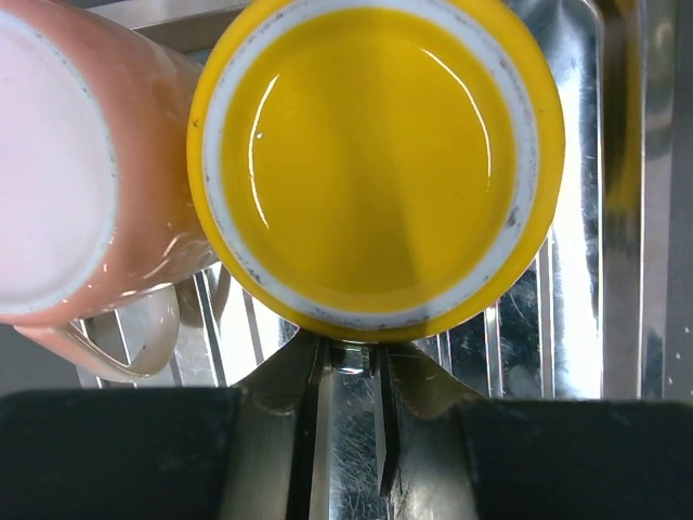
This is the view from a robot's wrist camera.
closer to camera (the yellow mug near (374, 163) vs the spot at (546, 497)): The spot at (546, 497)
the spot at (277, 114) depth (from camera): 9.3 centimetres
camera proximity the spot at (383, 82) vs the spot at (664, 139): The spot at (383, 82)
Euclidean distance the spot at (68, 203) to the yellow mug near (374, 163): 7.2 centimetres
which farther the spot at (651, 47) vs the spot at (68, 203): The spot at (651, 47)
